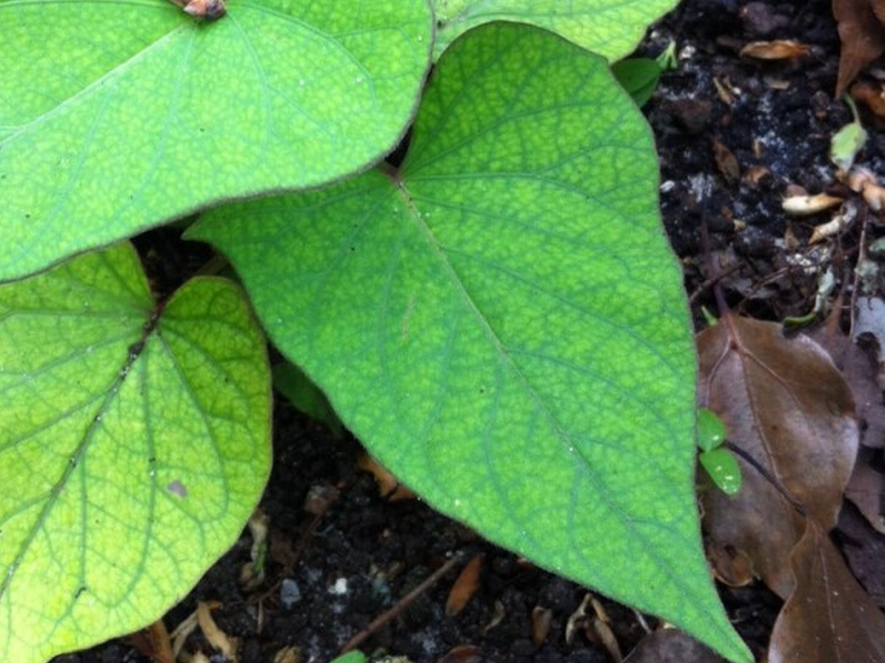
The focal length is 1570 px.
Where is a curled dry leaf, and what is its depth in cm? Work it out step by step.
Position in the image: (776, 442)
Opposite edges: (773, 326), (776, 594)
Apparent size = √((776 − 773)² + (594 − 326)²) = 268 px
Actual size ≈ 4.6 cm
Depth = focal length × actual size ÷ apparent size = 1570 × 4.6 ÷ 268 = 26.9 cm
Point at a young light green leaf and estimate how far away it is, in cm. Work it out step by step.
Position in the image: (507, 317)
Opposite edges: (417, 119), (725, 654)
Apparent size = √((725 − 417)² + (654 − 119)²) = 617 px
Actual size ≈ 9.1 cm
Depth = focal length × actual size ÷ apparent size = 1570 × 9.1 ÷ 617 = 23.2 cm
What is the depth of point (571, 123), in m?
0.238
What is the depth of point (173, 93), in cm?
22.3
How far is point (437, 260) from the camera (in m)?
0.239
